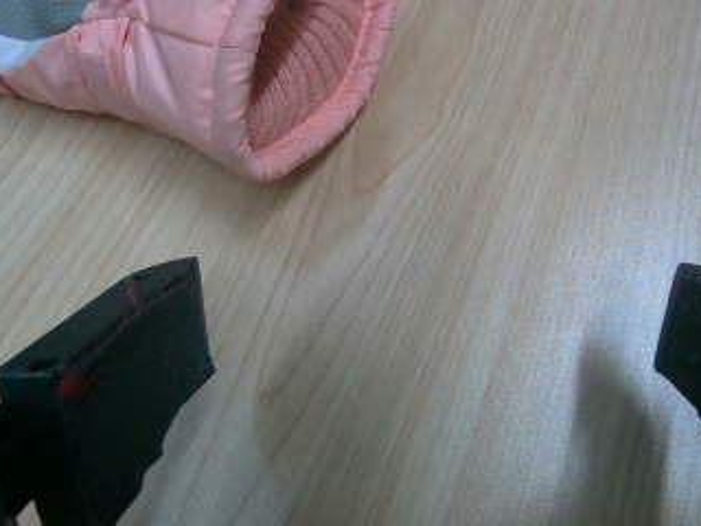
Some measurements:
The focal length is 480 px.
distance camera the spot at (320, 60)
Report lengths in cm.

~13.8 cm

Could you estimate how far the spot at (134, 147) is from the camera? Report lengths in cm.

~15.4 cm

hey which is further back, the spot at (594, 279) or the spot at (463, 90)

the spot at (463, 90)

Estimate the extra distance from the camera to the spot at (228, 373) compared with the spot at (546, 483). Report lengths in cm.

~2.1 cm

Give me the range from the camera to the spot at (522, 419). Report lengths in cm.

~10.2 cm

